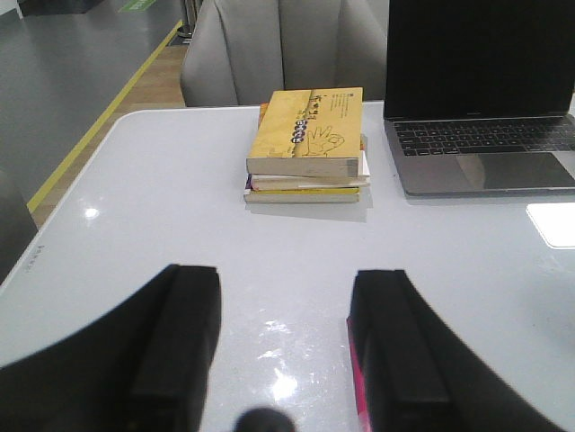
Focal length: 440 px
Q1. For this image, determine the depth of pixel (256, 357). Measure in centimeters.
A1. Depth: 40.7 centimetres.

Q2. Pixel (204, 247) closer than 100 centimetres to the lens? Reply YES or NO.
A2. YES

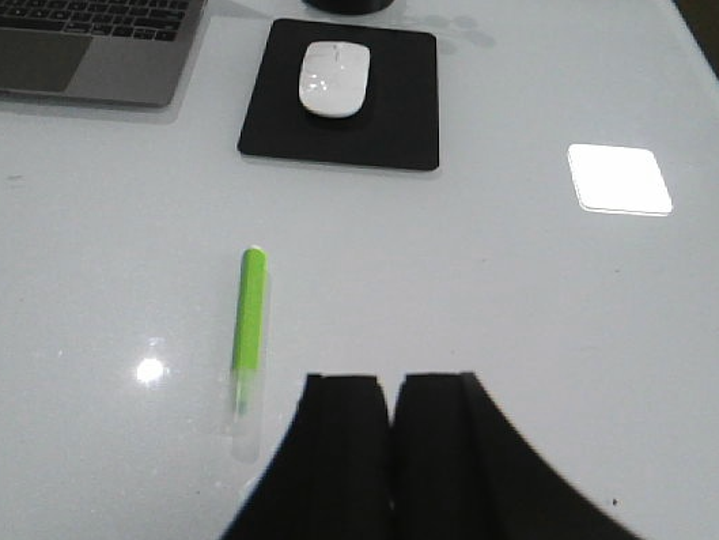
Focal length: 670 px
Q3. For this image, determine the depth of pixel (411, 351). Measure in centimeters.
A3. Depth: 42.9 centimetres.

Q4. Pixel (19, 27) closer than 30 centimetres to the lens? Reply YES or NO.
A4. NO

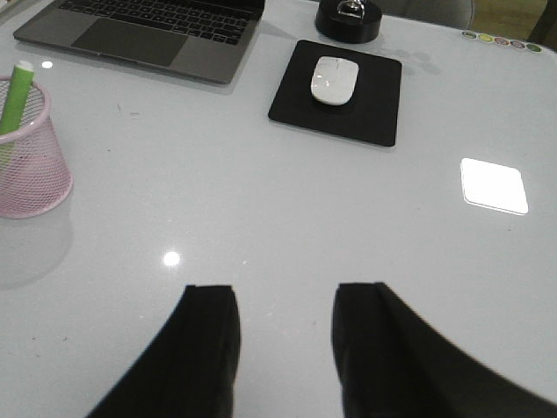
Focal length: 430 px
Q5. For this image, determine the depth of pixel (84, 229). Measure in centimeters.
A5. Depth: 41.0 centimetres.

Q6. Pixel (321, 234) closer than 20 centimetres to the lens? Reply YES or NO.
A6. NO

